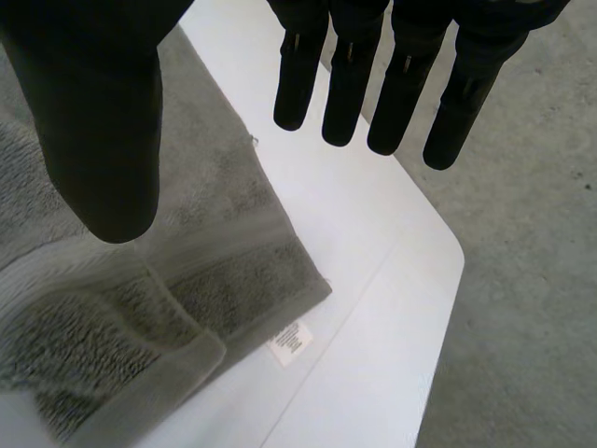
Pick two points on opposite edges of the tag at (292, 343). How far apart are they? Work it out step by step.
Real size ≈ 2.3 cm
Endpoints: (281, 331), (299, 352)
Apparent size = sqrt((299 - 281)^2 + (352 - 331)^2) = 28 px
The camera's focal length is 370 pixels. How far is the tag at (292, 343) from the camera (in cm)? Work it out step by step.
Depth = focal length * real size / apparent size = 370 * 2.3 / 28 = 30.4 cm
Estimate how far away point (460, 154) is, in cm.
60.6
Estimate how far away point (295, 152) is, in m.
0.446
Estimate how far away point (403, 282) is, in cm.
46.2
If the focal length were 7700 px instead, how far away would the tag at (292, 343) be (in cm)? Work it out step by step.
Depth = focal length * real size / apparent size = 7700 * 2.3 / 28 = 632.5 cm
